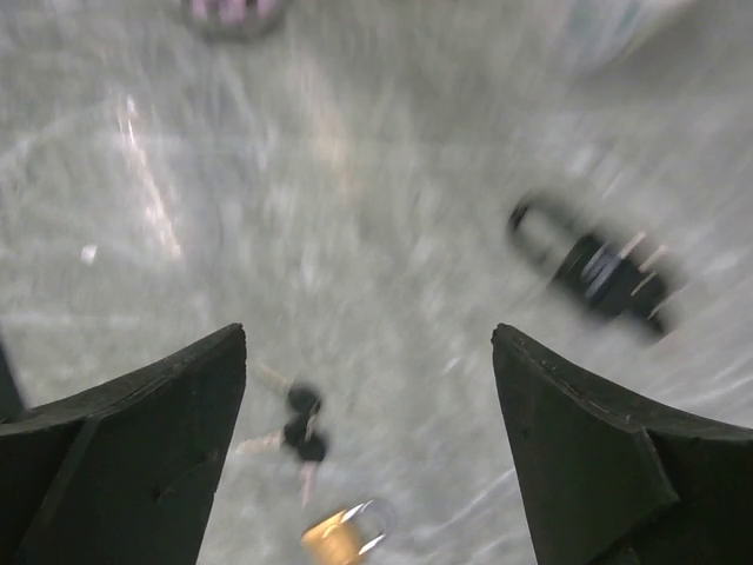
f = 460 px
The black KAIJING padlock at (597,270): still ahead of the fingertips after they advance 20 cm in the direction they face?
no
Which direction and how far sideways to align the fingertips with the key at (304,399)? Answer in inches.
left by 2.0 in
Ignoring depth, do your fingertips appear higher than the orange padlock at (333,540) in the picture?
yes
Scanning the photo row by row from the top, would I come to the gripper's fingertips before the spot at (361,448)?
yes
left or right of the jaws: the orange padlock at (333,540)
left
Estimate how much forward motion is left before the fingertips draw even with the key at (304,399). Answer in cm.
approximately 6.1 cm
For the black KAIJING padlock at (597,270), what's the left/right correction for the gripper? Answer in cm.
right by 15.3 cm
